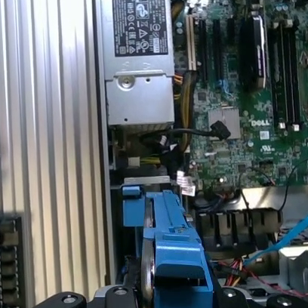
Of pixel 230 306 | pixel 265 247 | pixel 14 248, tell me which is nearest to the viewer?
pixel 230 306

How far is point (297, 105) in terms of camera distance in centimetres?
43.1

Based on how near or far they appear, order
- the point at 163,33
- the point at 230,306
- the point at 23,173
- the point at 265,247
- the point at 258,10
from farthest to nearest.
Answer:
the point at 23,173
the point at 258,10
the point at 265,247
the point at 163,33
the point at 230,306

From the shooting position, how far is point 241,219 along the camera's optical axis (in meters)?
0.357

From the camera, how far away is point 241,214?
14.07 inches

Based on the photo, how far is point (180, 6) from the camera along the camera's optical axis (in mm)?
365

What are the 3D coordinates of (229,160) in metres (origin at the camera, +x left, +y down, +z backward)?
(-0.109, 0.009, -0.433)

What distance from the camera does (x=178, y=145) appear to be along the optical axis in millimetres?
359

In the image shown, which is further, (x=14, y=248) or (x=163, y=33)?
(x=14, y=248)

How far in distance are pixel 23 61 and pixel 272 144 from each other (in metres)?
0.394

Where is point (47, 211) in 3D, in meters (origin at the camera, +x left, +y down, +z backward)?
(0.162, 0.087, -0.442)

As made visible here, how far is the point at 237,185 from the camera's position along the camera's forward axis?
17.03 inches

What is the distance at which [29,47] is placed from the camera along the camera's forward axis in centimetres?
44.6

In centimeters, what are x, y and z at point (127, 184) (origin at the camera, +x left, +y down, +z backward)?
(2.6, 3.0, -28.7)

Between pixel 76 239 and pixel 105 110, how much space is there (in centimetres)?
24.9

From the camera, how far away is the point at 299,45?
17.25 inches

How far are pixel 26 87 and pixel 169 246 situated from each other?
41.4 cm

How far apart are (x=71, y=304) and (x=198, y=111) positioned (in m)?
0.369

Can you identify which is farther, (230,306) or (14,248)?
(14,248)

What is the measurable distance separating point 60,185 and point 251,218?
27.4 cm

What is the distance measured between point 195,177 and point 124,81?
201 millimetres

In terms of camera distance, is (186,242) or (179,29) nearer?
(186,242)

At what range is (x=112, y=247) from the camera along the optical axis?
0.893 ft
